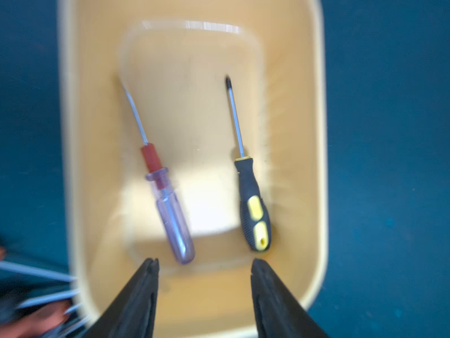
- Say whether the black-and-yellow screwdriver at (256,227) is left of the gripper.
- nope
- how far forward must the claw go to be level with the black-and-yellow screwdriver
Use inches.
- approx. 2.8 in
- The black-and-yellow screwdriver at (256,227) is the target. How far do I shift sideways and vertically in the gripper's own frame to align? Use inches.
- right: 1.8 in and down: 1.6 in
